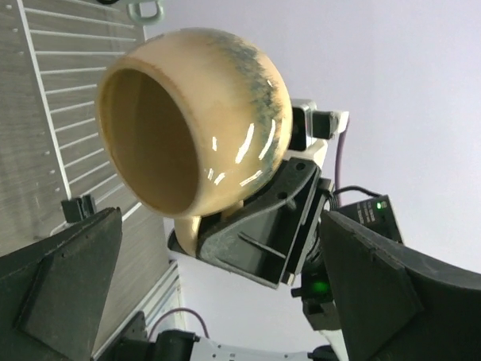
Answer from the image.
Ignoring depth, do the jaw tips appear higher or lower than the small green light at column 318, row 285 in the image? higher
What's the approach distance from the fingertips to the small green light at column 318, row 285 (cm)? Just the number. 5.3
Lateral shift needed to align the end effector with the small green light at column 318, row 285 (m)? right: 0.097
